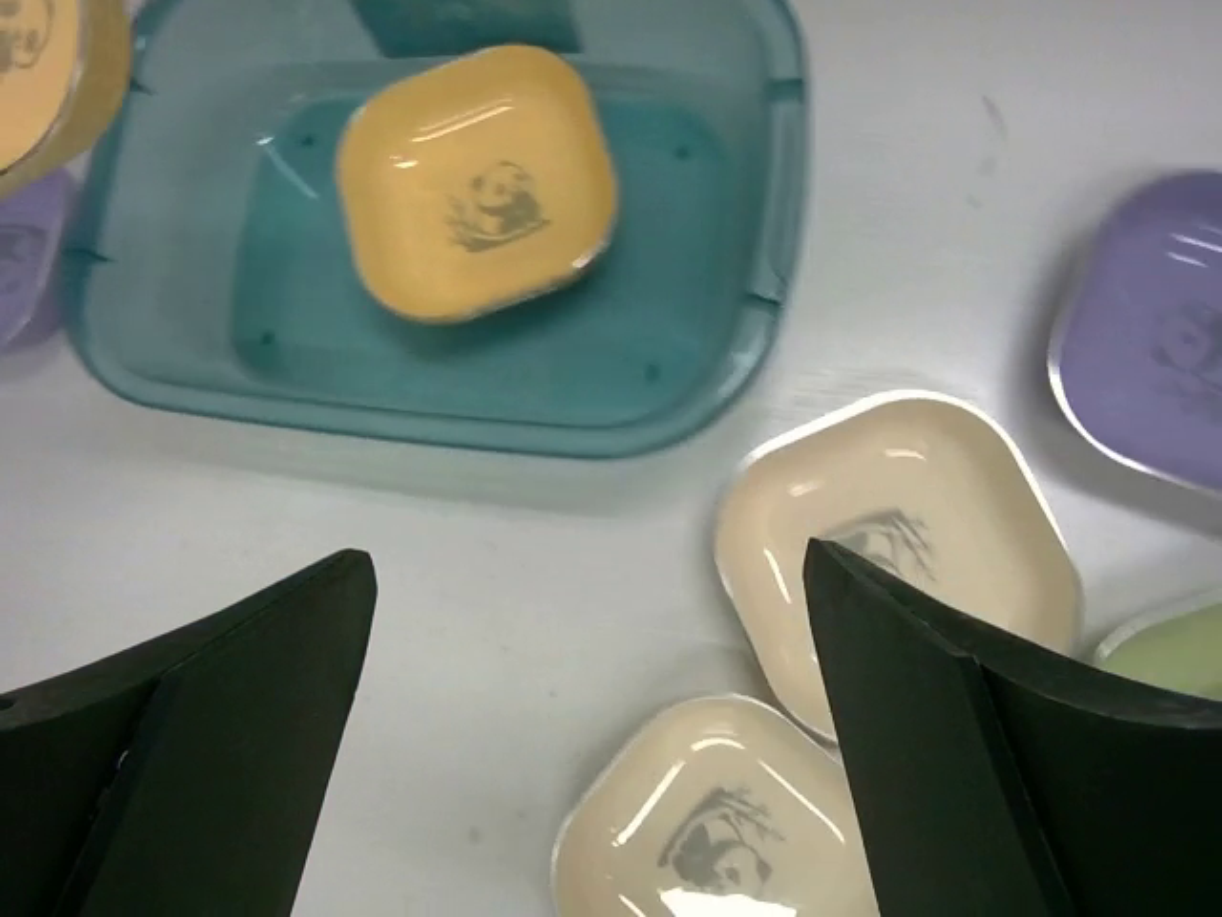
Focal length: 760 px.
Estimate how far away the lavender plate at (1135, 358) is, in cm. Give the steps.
Actual size ~ 12.6 cm
Opposite edges: (1135, 195), (1135, 467)
Size in the image = 467 - 195 = 272 px
Distance from the camera = focal length * actual size / size in the image = 760 * 12.6 / 272 = 35.2 cm
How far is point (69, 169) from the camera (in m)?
0.486
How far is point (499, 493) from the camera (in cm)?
41.0
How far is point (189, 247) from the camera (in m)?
0.440
